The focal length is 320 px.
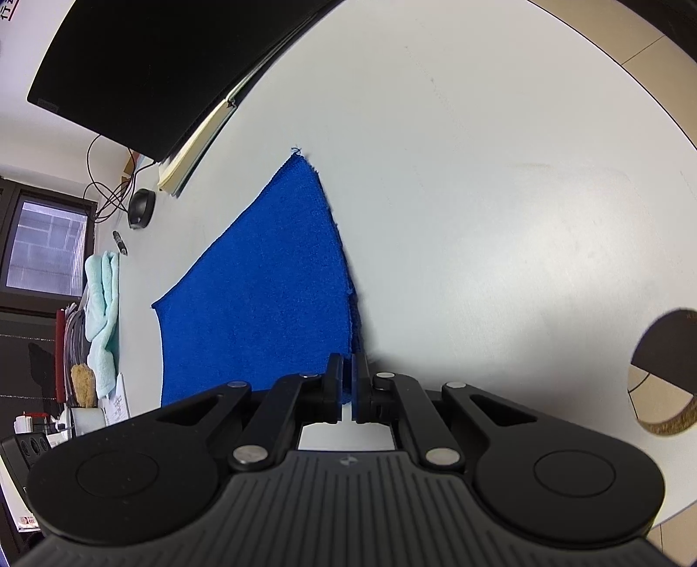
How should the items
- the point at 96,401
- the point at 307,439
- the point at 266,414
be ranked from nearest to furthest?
the point at 266,414 < the point at 307,439 < the point at 96,401

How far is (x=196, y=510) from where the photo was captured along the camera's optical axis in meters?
0.04

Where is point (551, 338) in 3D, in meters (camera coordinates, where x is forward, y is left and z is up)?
(0.124, -0.094, -0.026)

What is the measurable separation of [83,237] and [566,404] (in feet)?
6.25

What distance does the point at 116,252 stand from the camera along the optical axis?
53.2 cm

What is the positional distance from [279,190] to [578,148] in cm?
19.3

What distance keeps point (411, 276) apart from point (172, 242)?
0.31m

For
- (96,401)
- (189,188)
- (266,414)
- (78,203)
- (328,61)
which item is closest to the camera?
(266,414)

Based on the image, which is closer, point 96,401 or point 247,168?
point 247,168

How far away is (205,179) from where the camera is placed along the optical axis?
1.071ft

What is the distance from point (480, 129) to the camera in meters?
0.15

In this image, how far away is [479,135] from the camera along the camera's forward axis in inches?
6.11

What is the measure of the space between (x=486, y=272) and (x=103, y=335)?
0.58 meters

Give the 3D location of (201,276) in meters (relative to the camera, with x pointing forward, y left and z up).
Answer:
(0.264, 0.124, 0.005)

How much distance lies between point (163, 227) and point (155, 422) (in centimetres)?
39.2

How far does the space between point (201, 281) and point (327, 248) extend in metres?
0.14

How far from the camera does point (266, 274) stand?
214 millimetres

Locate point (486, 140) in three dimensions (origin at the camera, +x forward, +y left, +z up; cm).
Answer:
(15.2, -7.7, 7.6)

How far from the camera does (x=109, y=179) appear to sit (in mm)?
1429

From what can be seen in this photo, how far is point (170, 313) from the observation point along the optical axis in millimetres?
307

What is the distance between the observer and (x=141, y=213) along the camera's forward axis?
0.41 m

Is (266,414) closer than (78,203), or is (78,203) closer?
(266,414)

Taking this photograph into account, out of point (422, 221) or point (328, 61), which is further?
point (328, 61)
